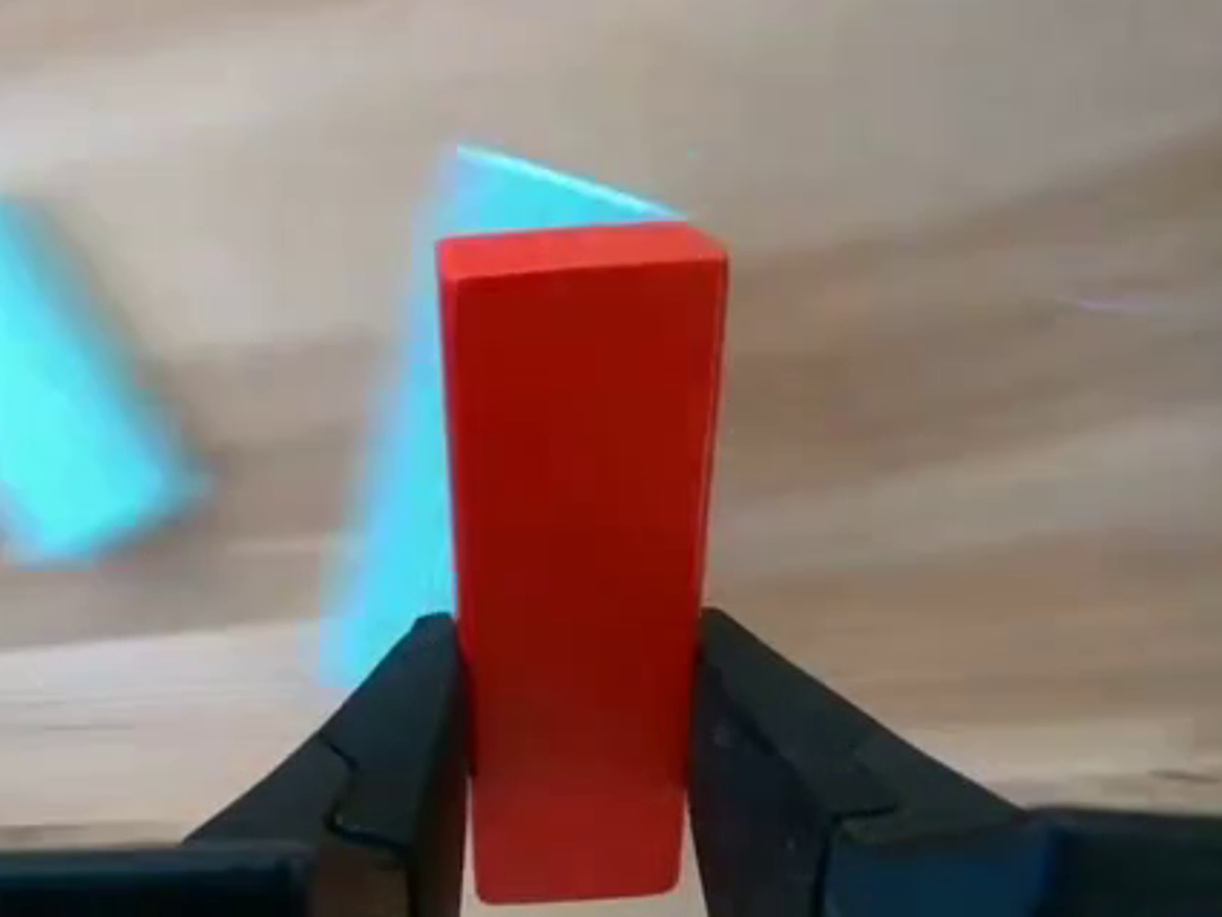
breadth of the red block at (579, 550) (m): 0.023
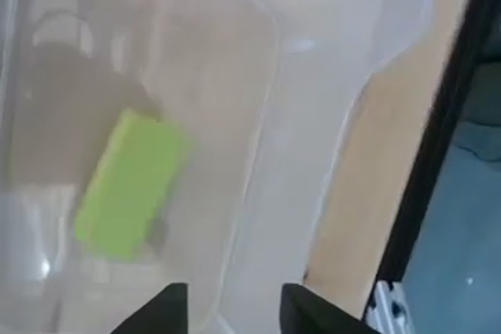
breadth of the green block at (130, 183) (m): 0.036
